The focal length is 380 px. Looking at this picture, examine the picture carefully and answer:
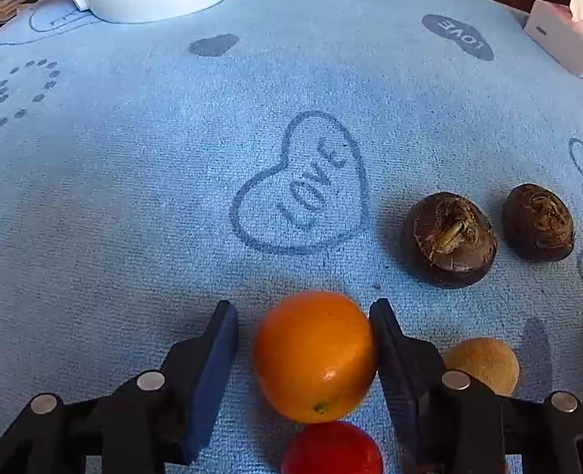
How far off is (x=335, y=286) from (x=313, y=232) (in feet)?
0.081

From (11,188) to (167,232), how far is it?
0.088m

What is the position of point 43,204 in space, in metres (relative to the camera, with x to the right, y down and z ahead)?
(-0.112, -0.013, 0.142)

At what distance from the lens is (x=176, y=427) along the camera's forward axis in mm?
68

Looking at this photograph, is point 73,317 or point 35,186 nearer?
point 73,317

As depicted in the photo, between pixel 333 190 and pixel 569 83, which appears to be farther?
pixel 569 83

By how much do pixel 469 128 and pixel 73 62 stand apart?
255 millimetres

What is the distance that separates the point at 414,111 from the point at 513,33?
238 mm

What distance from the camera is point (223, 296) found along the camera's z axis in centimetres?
13.3

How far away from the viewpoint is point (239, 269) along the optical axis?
0.459 ft

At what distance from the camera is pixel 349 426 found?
0.097 meters

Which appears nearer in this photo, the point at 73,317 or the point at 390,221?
the point at 73,317

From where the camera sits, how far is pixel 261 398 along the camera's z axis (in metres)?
0.116

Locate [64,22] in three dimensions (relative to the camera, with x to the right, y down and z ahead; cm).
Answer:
(-18.8, -17.1, 22.7)

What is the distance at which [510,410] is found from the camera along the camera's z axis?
69 mm

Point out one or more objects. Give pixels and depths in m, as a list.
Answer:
- orange (314, 355): 0.095 m

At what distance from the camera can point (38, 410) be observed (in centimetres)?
6.3

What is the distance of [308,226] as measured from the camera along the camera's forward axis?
15.3cm
